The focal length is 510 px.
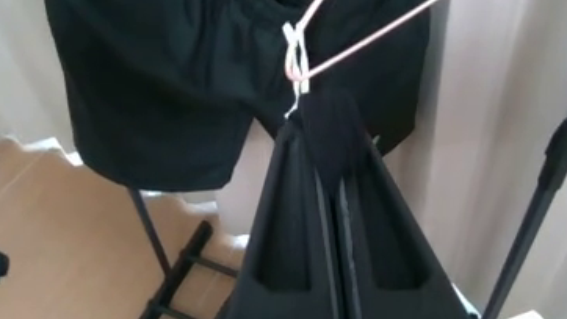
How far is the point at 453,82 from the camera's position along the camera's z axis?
2.575 feet

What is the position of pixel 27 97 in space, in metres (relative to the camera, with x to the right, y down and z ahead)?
(-0.804, -0.195, 1.592)

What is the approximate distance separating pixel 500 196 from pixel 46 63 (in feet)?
3.899

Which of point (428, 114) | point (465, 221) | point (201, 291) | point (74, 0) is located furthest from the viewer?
point (201, 291)

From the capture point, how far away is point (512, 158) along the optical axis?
2.921ft

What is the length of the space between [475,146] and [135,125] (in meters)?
0.592

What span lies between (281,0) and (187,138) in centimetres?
22.9

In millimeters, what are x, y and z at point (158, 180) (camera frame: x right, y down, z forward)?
(-176, 29, 724)

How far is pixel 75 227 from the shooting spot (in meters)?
1.548

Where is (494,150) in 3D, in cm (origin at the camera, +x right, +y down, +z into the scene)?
(38.2, -1.6, 92.3)

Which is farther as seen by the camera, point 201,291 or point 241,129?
point 201,291

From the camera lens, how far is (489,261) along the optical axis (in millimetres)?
1103

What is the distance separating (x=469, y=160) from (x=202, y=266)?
81.3 centimetres

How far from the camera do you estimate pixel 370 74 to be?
2.354 ft

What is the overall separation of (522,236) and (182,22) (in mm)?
501

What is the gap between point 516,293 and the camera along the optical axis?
113.3cm

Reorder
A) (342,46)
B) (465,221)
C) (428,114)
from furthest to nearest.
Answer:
(465,221) > (428,114) > (342,46)

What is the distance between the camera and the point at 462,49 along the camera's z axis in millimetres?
744

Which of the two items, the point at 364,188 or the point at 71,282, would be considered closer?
the point at 364,188

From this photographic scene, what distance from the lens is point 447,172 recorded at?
0.938 metres

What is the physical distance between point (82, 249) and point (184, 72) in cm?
109.5

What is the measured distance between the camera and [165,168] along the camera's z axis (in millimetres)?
712
